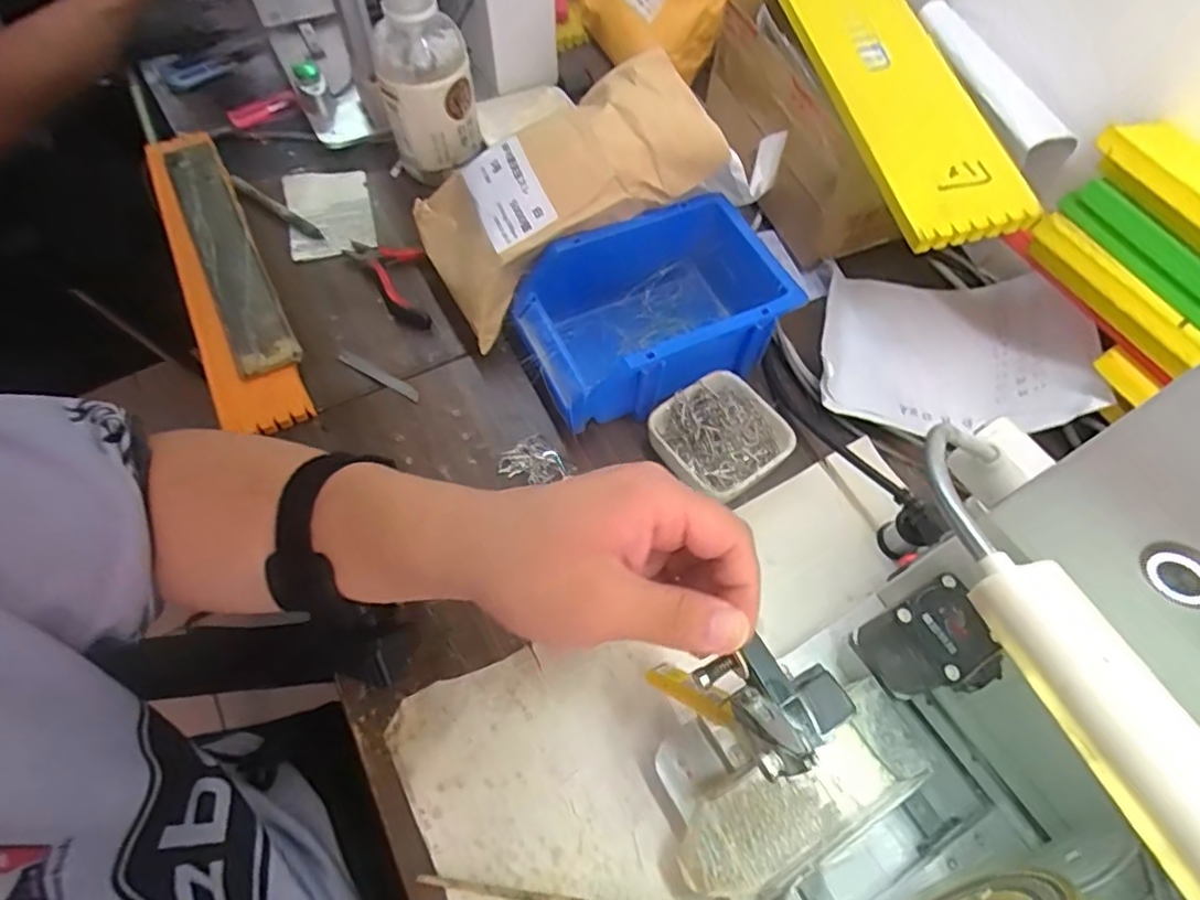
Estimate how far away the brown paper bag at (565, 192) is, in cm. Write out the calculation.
Opposite edges: (444, 284), (698, 99)
Physical size ≈ 23.3 cm
Apparent size = √((698 - 444)² + (284 - 99)²) = 314 px
Focal length ≈ 650 px
Depth = focal length × physical size / apparent size = 650 × 23.3 / 314 = 48.2 cm
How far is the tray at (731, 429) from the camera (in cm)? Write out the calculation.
Opposite edges: (679, 390), (757, 482)
Physical size ≈ 8.6 cm
Apparent size = √((757 - 679)² + (482 - 390)²) = 121 px
Depth = focal length × physical size / apparent size = 650 × 8.6 / 121 = 46.2 cm
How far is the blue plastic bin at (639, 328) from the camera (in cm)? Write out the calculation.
Opposite edges: (532, 359), (774, 257)
Physical size ≈ 19.7 cm
Apparent size = √((774 - 532)² + (359 - 257)²) = 263 px
Depth = focal length × physical size / apparent size = 650 × 19.7 / 263 = 48.7 cm
